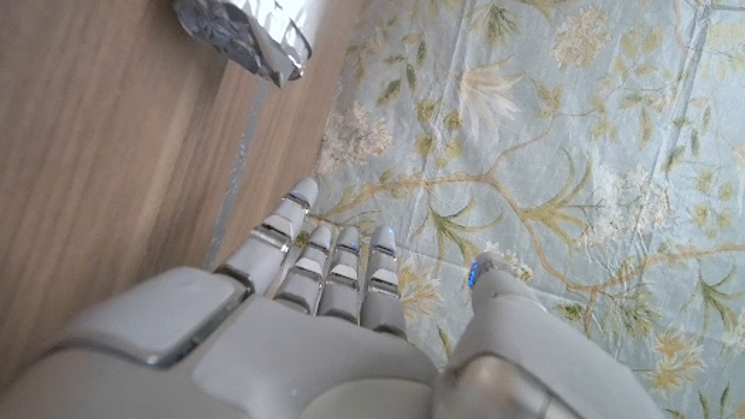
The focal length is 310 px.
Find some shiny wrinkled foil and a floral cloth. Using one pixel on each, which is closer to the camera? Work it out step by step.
Shiny wrinkled foil: pixel (252, 14), depth: about 13.0 cm
Floral cloth: pixel (571, 121), depth: about 47.3 cm
Compare the depths: 13.0 < 47.3
Closer to the camera: shiny wrinkled foil
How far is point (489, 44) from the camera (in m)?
0.482
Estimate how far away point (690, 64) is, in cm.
47.0
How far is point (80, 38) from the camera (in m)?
0.104
